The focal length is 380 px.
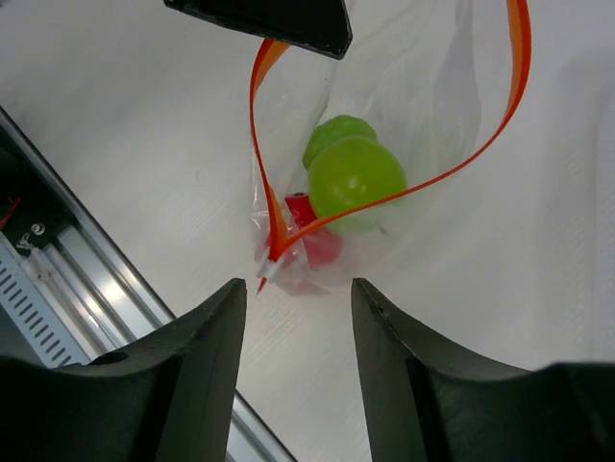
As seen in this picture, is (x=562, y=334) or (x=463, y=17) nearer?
(x=562, y=334)

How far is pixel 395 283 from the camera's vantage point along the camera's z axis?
392mm

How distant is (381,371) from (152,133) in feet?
1.455

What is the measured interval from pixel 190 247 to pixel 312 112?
211 mm

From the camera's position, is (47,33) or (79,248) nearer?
(79,248)

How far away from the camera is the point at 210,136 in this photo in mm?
448

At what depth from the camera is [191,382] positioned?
7.7 centimetres

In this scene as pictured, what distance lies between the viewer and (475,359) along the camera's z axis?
3.00 inches

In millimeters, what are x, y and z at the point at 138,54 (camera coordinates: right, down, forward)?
(-219, -233, 483)

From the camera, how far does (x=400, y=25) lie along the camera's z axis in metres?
0.469

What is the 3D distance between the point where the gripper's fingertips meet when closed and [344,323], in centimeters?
25.1

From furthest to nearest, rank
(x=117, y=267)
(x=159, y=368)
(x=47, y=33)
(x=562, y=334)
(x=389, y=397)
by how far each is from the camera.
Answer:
(x=47, y=33), (x=117, y=267), (x=562, y=334), (x=389, y=397), (x=159, y=368)

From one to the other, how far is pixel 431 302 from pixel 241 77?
0.346 metres

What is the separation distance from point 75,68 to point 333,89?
33.8cm

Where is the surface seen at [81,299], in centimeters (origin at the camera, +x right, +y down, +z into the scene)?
(-24.8, 7.2, 40.9)

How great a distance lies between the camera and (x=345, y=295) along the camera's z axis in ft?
1.288

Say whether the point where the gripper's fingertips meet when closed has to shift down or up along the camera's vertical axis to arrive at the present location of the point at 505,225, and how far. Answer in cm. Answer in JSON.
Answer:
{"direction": "up", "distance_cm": 2.9}

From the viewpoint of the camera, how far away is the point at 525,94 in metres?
0.434

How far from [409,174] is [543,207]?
0.478 feet

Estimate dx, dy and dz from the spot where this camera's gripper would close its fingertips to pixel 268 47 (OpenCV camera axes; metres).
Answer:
(-0.014, -0.106, 0.023)

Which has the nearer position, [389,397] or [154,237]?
[389,397]

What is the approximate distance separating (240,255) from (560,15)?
1.589 ft

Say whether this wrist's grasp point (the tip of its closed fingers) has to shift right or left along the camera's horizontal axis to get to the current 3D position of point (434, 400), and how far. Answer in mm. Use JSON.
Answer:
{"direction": "right", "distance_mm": 23}

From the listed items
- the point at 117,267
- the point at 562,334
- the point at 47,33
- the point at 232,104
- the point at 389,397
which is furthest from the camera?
the point at 47,33

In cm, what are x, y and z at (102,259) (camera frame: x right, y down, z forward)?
(-23.0, 2.8, 41.9)

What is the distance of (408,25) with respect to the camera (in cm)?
46.8

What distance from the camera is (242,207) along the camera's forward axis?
0.423m
